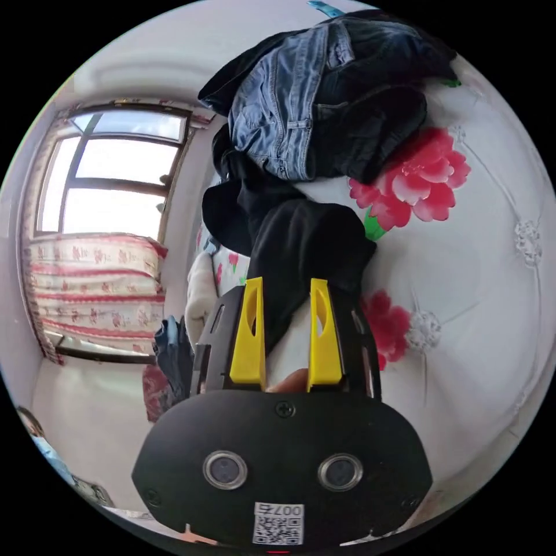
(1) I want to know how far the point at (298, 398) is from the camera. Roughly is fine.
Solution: It's roughly 2 inches from the lens.
